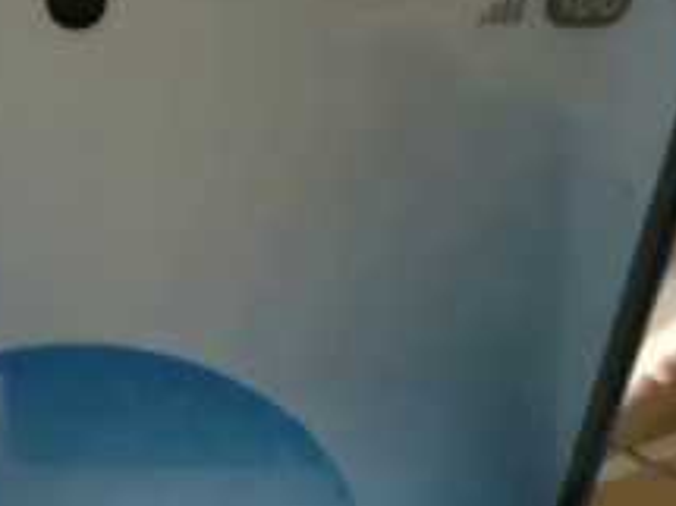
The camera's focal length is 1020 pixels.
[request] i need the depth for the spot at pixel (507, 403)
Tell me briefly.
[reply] From the lens, the spot at pixel (507, 403) is about 7.5 centimetres away.
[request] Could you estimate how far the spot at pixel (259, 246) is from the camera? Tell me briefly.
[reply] In camera coordinates, the spot at pixel (259, 246) has a depth of 6.6 centimetres.
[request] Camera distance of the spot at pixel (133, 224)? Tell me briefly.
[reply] The depth of the spot at pixel (133, 224) is 6.4 centimetres.
